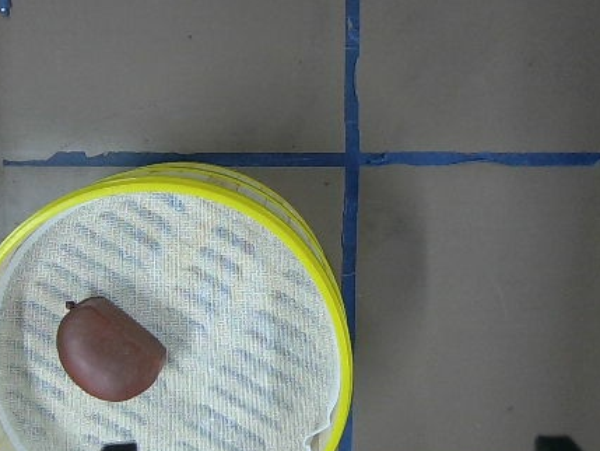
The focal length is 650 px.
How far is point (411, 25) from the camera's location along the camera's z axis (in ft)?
1.465

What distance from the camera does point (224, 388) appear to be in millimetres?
396

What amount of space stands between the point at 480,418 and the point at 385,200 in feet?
0.590

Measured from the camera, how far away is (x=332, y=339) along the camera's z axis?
38.6 cm

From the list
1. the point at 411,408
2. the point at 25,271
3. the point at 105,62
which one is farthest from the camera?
the point at 411,408

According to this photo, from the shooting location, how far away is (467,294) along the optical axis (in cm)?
47.6

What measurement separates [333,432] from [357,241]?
0.150 m

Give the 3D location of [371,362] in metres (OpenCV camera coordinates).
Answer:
(0.053, 0.101, 0.484)

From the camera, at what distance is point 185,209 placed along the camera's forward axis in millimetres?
378

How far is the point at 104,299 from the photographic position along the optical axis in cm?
38.4

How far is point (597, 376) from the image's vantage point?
1.601 ft

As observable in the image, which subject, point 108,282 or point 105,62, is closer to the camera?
point 108,282

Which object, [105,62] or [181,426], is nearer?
[181,426]

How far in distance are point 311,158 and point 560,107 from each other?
0.177 meters

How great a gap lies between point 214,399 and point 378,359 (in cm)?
14.0

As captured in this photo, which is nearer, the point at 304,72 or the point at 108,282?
the point at 108,282

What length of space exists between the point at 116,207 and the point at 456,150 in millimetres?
236

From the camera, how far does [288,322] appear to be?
389 mm

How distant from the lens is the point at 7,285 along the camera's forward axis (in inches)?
14.59

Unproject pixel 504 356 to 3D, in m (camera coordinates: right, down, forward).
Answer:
(0.150, 0.096, 0.484)

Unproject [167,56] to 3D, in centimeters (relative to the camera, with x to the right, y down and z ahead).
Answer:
(-9.2, -11.7, 44.8)

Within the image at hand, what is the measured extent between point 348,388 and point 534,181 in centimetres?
21.3

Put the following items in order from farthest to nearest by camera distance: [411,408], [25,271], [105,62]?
[411,408] > [105,62] > [25,271]
